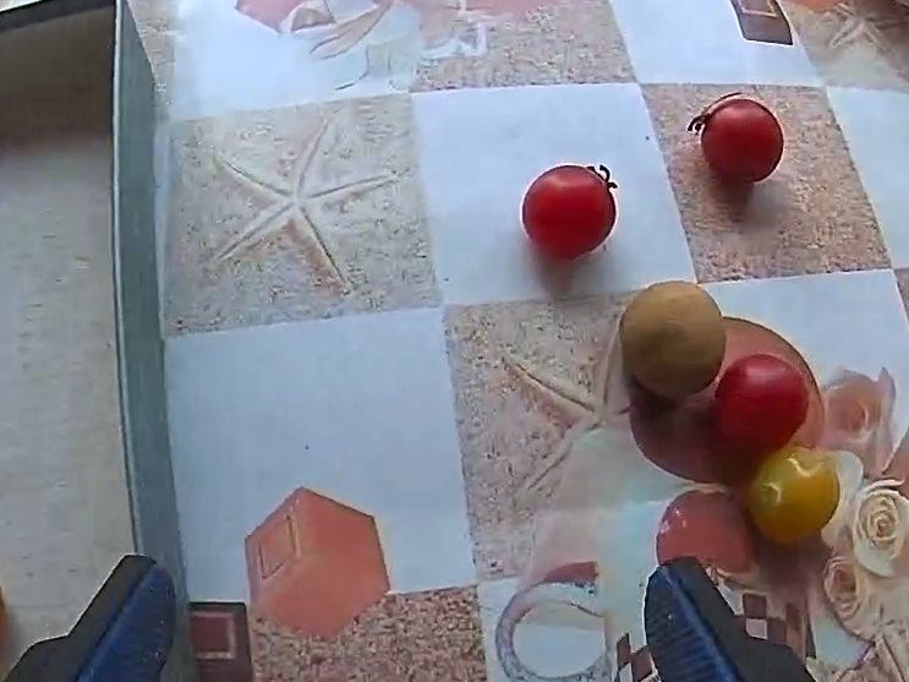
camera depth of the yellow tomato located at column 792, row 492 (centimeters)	14.7
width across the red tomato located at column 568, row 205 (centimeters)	2.2
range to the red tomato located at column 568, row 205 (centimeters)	16.7
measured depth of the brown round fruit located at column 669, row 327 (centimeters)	15.5
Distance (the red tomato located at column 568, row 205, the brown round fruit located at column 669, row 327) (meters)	0.037
